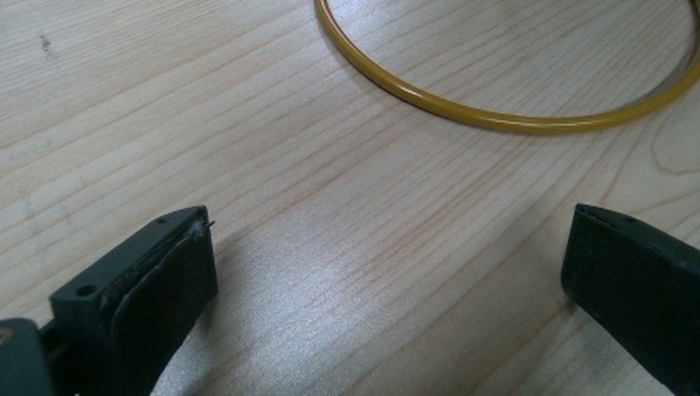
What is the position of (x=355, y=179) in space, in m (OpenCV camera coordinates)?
(0.002, -0.006, 0.115)

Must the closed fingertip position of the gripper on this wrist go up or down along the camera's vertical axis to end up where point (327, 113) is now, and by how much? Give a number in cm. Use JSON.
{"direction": "up", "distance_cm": 3.7}

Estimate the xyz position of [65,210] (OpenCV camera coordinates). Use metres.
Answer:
(-0.089, 0.004, 0.111)

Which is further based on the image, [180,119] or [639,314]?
[180,119]

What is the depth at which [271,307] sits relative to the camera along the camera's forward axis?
0.099m

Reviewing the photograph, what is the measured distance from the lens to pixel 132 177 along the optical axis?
0.379 ft

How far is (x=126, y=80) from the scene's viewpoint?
5.23 inches

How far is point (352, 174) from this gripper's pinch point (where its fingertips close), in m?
0.018

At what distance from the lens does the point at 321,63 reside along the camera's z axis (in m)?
0.136

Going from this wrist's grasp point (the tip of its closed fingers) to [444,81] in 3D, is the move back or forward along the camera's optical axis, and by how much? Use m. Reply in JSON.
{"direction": "forward", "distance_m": 0.019}

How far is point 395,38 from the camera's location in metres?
0.141

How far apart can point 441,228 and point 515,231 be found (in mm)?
22

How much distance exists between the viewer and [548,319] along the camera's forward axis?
9.7 centimetres

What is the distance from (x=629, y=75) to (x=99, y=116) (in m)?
0.195

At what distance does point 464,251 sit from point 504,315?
0.066ft

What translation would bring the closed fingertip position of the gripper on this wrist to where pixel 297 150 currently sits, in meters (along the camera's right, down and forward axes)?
(-0.027, -0.023, 0.006)

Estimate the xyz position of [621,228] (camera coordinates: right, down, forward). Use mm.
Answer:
(52, 6, 68)

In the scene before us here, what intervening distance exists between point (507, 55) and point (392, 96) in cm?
5.0

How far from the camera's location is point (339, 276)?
10.2cm

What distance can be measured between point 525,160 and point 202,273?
103 mm

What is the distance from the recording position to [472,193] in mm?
113

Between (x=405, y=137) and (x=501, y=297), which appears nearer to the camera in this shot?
(x=501, y=297)

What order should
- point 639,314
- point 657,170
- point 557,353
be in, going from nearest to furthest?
point 639,314 → point 557,353 → point 657,170

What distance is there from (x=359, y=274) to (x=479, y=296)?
3.4cm

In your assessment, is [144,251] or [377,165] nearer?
[144,251]

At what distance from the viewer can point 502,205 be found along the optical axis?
4.38 inches

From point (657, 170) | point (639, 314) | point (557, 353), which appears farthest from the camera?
point (657, 170)
